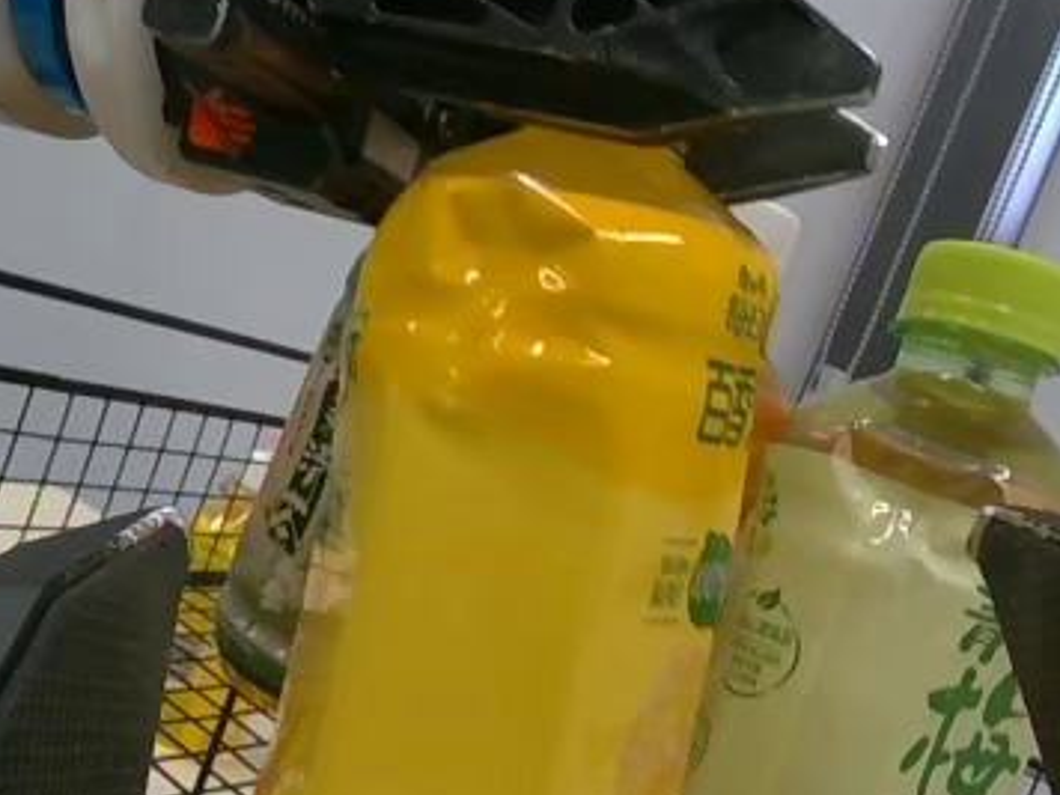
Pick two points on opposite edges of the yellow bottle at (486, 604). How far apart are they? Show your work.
Physical size ≈ 4.9 cm
Edge pixels: (311, 569), (707, 650)
Apparent size = sqrt((707 - 311)^2 + (650 - 569)^2) = 404 px
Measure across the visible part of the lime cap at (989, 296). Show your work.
Physical size ≈ 1.6 cm
Edge pixels: (982, 335), (1000, 244)
Apparent size = sqrt((1000 - 982)^2 + (335 - 244)^2) = 93 px
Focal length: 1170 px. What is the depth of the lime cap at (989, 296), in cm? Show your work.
Depth = focal length * physical size / apparent size = 1170 * 1.6 / 93 = 20.1 cm
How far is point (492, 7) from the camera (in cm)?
13.7
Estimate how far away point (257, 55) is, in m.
0.157
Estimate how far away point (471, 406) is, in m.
0.128
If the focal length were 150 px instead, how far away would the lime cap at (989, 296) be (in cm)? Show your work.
Depth = focal length * physical size / apparent size = 150 * 1.6 / 93 = 2.6 cm
